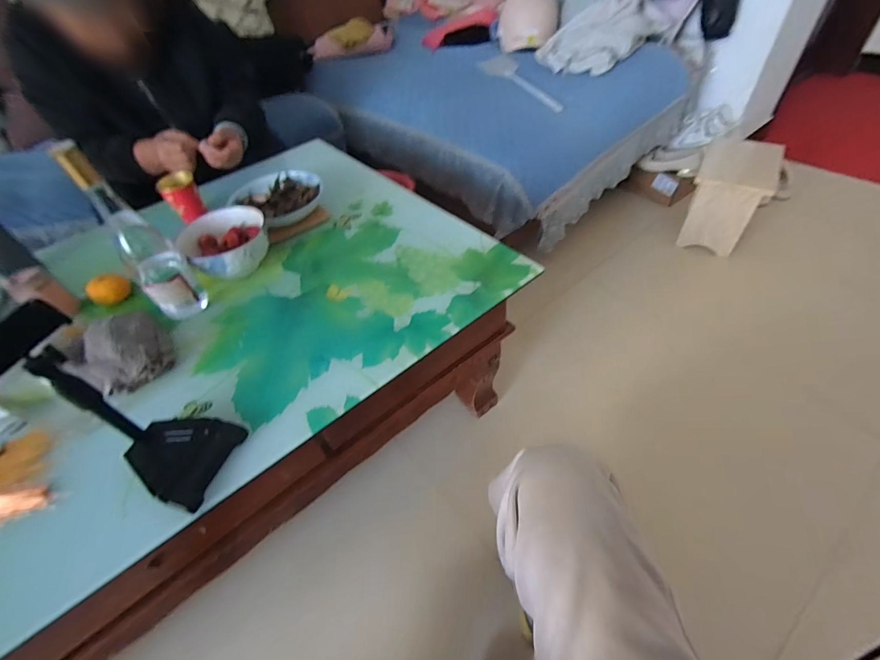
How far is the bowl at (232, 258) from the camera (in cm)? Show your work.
Endpoints: (175, 243), (269, 243)
True size ~ 16.8 cm
Apparent size = 269 - 175 = 94 px
Focal length ~ 400 px
Depth = focal length * true size / apparent size = 400 * 16.8 / 94 = 71.5 cm
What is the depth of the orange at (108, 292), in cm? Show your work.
Endpoints: (84, 290), (132, 290)
True size ~ 8.4 cm
Apparent size = 132 - 84 = 48 px
Depth = focal length * true size / apparent size = 400 * 8.4 / 48 = 70.0 cm
